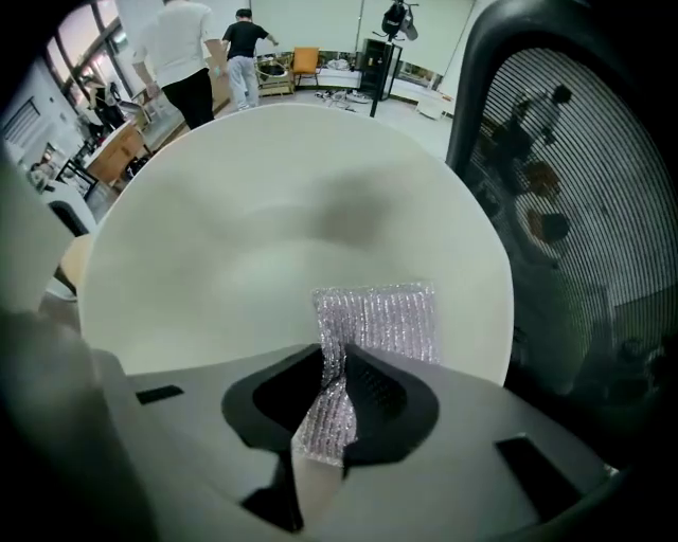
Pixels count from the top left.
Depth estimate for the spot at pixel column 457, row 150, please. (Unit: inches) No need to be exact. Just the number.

5

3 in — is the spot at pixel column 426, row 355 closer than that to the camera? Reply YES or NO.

NO

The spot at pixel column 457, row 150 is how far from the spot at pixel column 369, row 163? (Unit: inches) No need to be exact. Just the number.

4

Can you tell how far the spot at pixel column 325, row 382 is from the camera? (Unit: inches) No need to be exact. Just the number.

4

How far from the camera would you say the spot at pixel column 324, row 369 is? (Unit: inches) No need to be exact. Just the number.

4

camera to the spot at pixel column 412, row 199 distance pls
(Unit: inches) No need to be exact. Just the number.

4

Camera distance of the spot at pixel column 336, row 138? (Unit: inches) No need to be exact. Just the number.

5

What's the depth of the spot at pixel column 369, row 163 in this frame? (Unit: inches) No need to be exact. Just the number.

5

